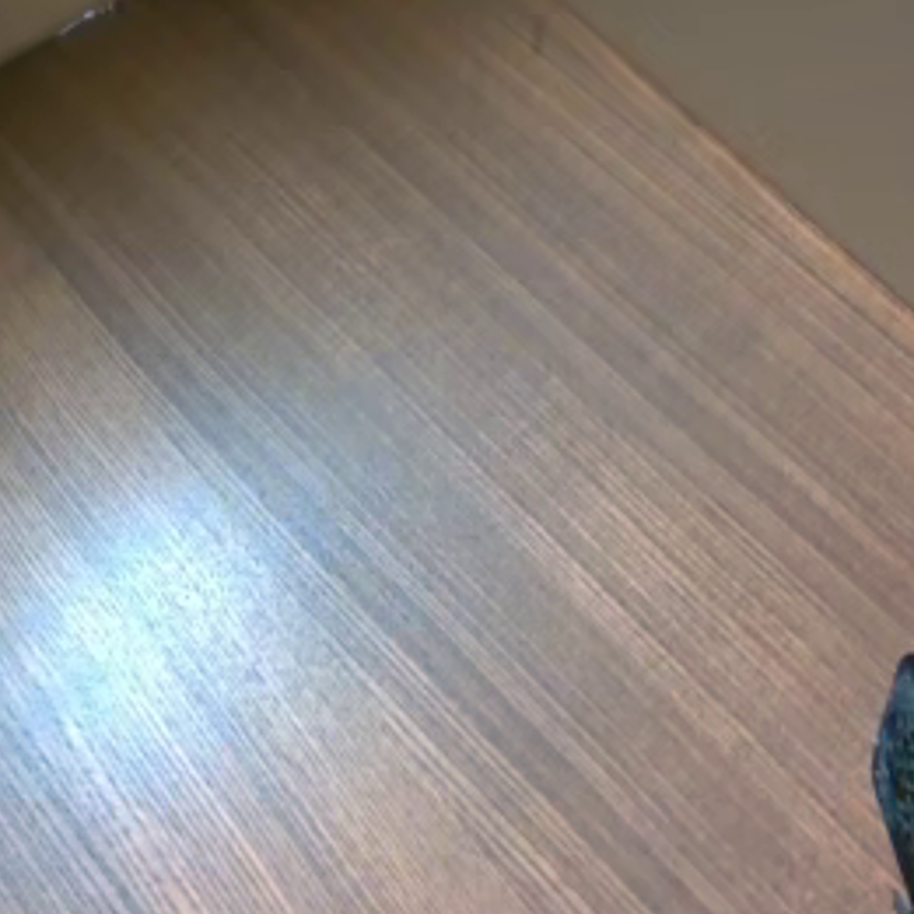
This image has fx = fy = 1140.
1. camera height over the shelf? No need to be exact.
0.43 m
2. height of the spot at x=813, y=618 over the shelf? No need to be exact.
0.00 m
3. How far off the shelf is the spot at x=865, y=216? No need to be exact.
0.03 m
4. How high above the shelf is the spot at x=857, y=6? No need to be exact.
0.11 m
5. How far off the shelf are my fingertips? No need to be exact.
0.33 m
